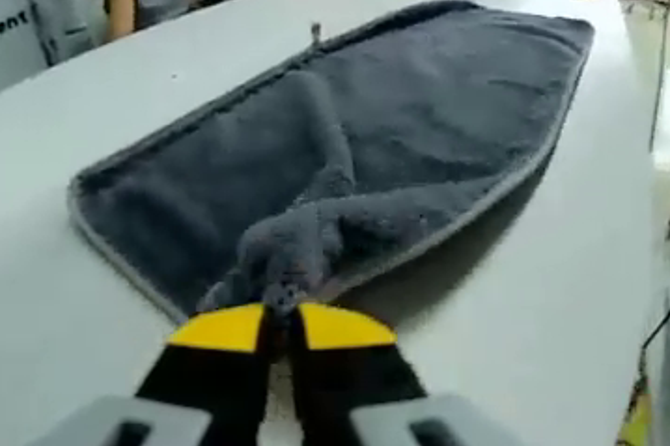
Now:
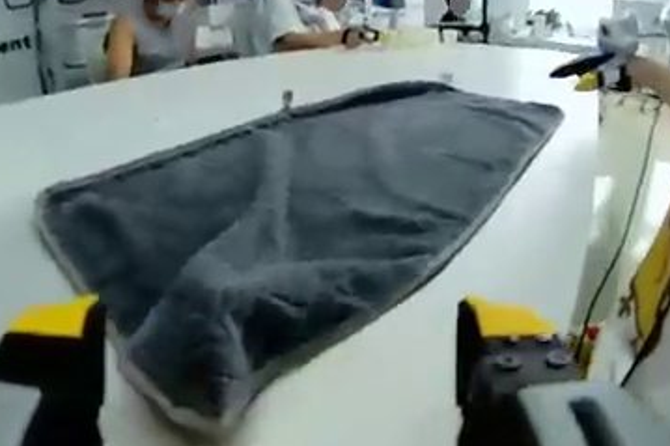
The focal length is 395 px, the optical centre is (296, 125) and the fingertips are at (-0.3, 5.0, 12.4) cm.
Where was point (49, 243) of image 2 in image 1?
[95, 241]
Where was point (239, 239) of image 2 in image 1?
[309, 200]
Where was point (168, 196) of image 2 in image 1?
[215, 163]
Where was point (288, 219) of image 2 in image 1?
[355, 167]
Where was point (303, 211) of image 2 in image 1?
[366, 162]
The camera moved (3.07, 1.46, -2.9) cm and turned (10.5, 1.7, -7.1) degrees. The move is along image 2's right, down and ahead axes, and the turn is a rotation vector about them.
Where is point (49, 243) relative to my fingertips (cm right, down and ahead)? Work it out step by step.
In image 1: (95, 241)
Lens distortion: too large to triangulate
Depth by eye ≈ 25.0 cm
Right of the camera ≈ -19.0 cm
Down from the camera ≈ 9.0 cm
Offset = (right, down, depth) - fingertips = (-19.0, 9.0, 25.0) - (-0.3, 5.0, 12.4) = (-18.7, 4.0, 12.6) cm
Is that point where the fingertips would close? no
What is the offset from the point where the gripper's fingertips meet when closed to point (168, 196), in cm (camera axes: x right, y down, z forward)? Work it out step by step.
In image 1: (215, 163)
Lens distortion: too large to triangulate
Depth by eye ≈ 32.7 cm
Right of the camera ≈ -11.1 cm
Down from the camera ≈ 6.2 cm
Offset = (right, down, depth) - fingertips = (-11.1, 6.2, 32.7) - (-0.3, 5.0, 12.4) = (-10.8, 1.2, 20.3) cm
Is that point where the fingertips would close? no
